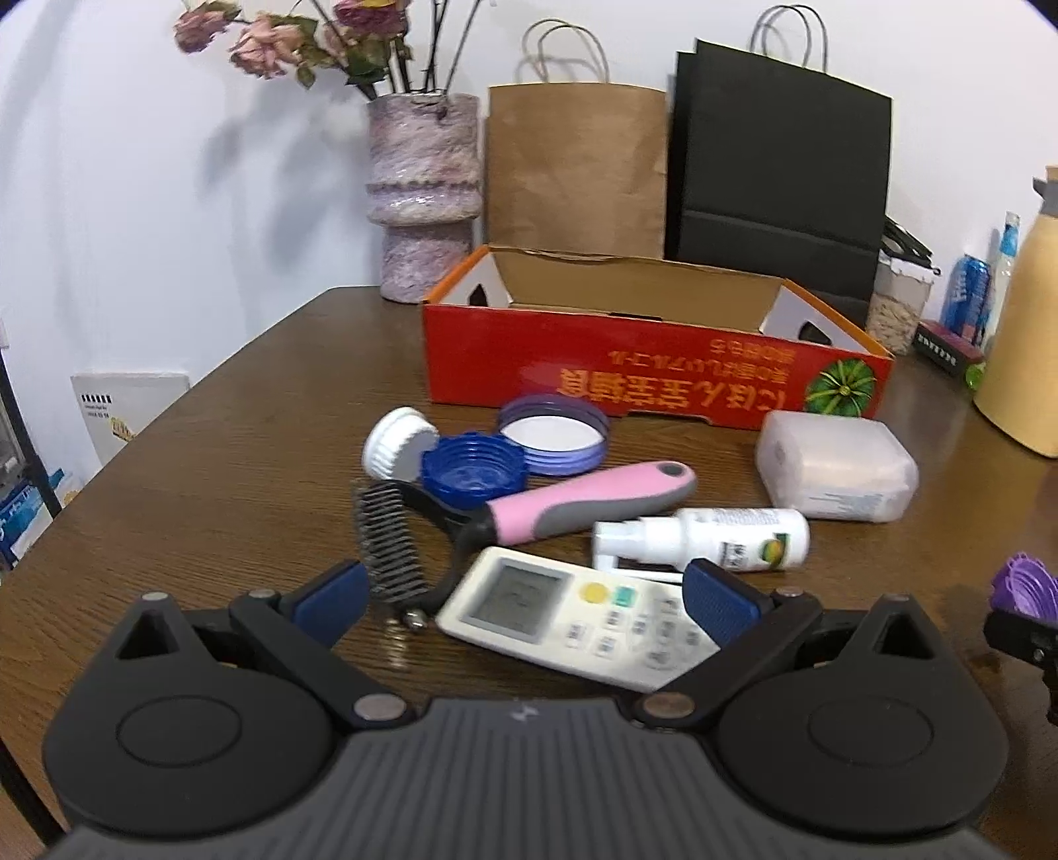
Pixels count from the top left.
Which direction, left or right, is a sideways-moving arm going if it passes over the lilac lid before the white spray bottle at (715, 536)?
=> right
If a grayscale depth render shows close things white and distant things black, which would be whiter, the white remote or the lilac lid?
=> the white remote
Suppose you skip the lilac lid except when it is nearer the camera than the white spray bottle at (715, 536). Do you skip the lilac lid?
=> yes
